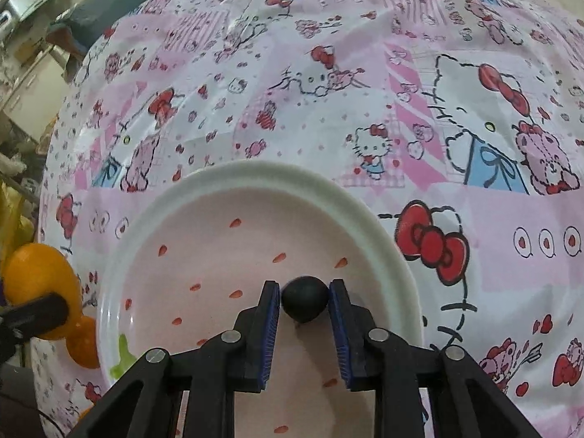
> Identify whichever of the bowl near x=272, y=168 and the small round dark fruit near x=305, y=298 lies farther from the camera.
the bowl
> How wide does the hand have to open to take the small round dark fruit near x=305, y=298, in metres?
about 0.023 metres
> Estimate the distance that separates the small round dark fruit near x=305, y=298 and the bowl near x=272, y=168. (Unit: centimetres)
about 7.4 centimetres
